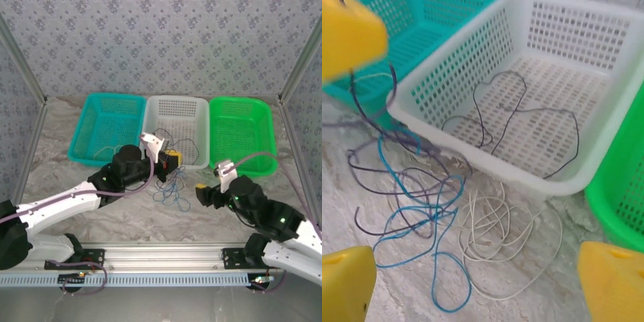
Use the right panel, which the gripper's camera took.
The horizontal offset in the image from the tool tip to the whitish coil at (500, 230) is 3.4 cm right.
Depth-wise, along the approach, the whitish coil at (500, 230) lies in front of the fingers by 19.9 cm.
